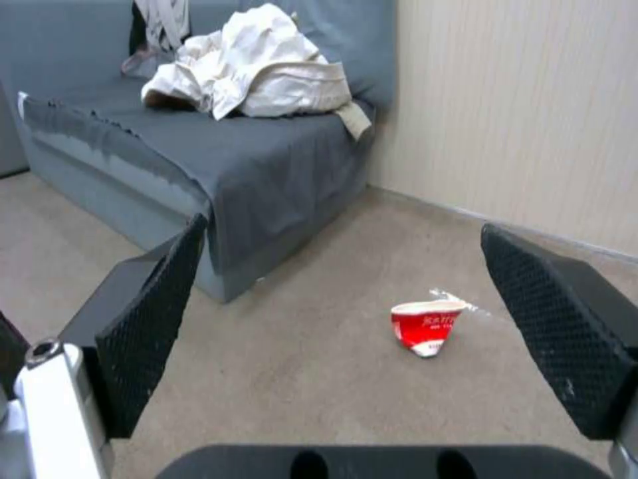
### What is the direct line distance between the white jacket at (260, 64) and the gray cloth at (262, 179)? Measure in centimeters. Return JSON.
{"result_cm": 30.3}

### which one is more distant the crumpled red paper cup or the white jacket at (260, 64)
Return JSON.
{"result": "white jacket"}

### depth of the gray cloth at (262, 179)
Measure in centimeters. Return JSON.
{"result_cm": 74.5}

